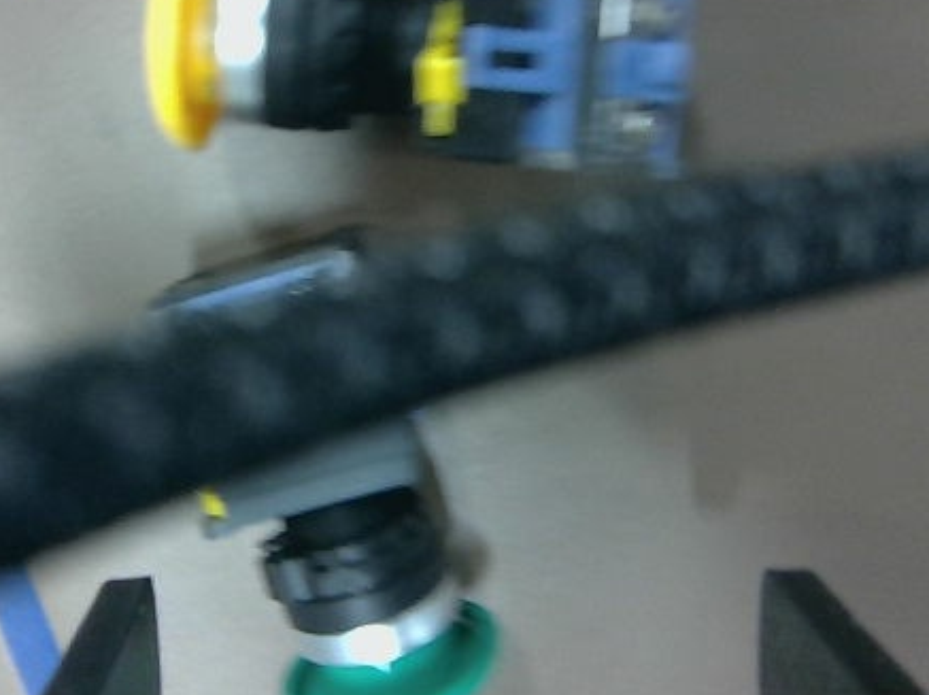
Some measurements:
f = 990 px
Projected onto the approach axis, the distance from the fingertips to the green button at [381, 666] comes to 0.8 cm.
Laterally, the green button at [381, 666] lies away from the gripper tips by 1.1 cm to the left.
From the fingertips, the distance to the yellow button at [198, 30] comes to 9.8 cm.
